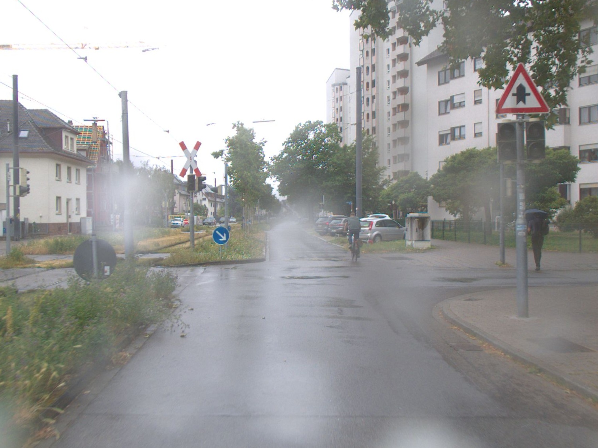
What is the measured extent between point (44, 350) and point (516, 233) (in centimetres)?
3032

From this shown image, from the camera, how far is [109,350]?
620 centimetres

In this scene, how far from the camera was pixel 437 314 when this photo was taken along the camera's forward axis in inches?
415

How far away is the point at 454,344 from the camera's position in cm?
820

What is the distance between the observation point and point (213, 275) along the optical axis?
22.4 meters

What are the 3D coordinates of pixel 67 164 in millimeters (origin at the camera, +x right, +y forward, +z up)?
(-21030, 57526, 5180)

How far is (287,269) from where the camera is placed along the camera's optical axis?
22.1m

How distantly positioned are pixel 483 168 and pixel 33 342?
1143 inches

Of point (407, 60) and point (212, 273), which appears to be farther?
point (212, 273)

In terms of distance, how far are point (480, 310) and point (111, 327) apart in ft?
19.6

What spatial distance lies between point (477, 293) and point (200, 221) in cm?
1144

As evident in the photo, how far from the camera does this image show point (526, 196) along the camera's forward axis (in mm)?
31431

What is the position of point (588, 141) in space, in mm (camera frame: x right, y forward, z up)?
(21436, 47546, 5841)

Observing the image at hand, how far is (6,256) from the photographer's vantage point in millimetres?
22386

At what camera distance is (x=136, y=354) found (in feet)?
23.5

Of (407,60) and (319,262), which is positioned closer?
(407,60)

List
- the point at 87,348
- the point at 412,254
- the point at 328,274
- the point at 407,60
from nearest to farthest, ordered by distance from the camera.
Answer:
1. the point at 87,348
2. the point at 407,60
3. the point at 328,274
4. the point at 412,254

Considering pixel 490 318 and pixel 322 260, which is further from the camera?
pixel 322 260

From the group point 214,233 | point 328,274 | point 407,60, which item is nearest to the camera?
point 407,60

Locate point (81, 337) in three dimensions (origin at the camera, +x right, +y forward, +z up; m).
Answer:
(-2.01, 5.88, -1.01)

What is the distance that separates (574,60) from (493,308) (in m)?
4.31

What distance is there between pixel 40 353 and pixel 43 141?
171ft

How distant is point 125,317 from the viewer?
818 centimetres
